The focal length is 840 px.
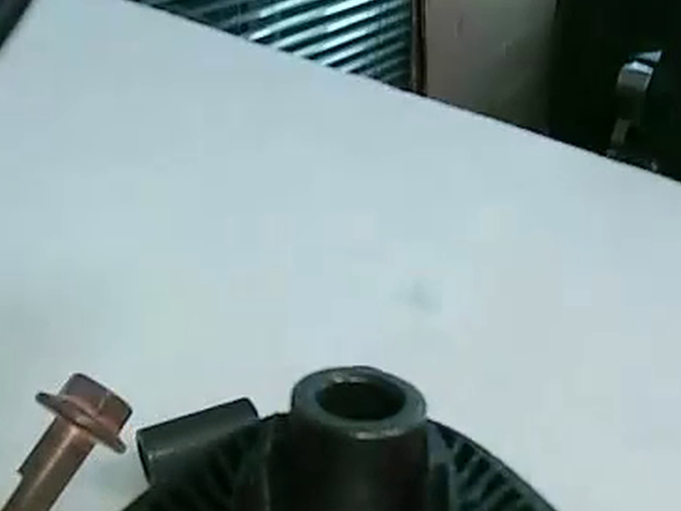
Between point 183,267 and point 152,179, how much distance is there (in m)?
0.08

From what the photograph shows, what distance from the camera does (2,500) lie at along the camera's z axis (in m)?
0.23

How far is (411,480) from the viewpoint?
0.386 ft

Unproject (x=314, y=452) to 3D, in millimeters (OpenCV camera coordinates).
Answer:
(-4, 27, 114)

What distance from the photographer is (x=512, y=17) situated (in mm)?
1541

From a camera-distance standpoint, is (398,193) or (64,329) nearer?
(64,329)

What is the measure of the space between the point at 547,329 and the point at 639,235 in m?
0.10

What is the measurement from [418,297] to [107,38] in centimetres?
31.8

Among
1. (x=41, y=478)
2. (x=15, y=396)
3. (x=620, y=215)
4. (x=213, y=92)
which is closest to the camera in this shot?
(x=41, y=478)

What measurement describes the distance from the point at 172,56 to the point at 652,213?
301 mm

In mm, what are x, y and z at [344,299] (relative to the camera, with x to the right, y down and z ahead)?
(1, 17, 328)

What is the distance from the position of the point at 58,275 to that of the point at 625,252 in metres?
0.24

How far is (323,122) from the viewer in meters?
0.47

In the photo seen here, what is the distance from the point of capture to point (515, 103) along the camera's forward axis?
1.66m

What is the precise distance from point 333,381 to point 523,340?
8.04 inches

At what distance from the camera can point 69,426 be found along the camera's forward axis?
164mm

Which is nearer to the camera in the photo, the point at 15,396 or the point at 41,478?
the point at 41,478

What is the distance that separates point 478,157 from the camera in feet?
1.45

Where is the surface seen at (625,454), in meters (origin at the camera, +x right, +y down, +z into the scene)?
(0.093, 0.064, 0.267)

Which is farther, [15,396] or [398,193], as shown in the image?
[398,193]

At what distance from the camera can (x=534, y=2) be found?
155.6cm

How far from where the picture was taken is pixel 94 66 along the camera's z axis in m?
0.51

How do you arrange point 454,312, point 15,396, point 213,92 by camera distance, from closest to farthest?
1. point 15,396
2. point 454,312
3. point 213,92
